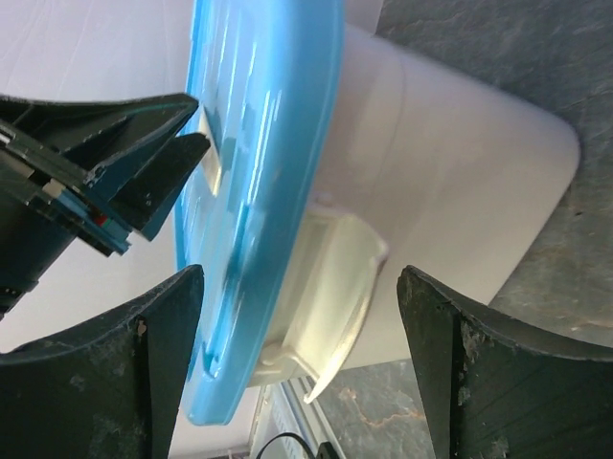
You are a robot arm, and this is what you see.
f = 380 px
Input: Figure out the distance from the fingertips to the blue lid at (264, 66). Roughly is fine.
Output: Roughly 8 centimetres.
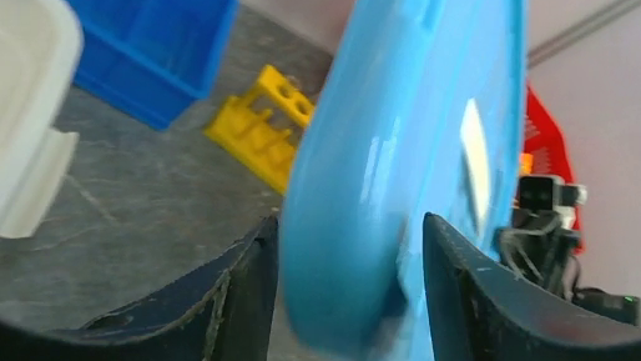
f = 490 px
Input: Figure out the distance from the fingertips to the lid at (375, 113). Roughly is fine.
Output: Roughly 4 centimetres.
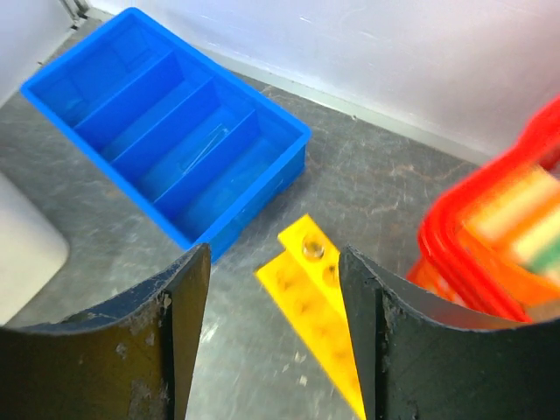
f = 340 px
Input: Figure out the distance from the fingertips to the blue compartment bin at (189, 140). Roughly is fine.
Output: Roughly 39 centimetres.
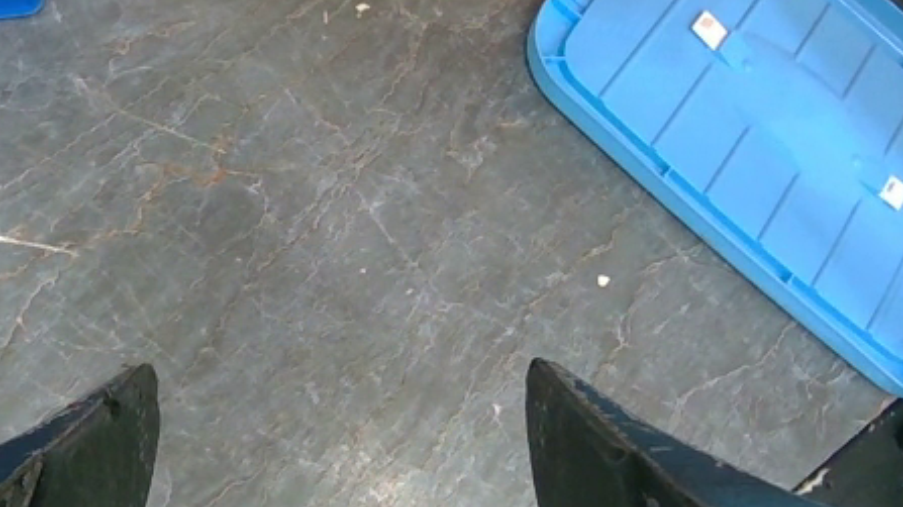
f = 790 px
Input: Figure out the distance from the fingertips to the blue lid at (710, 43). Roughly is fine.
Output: Roughly 44 centimetres.
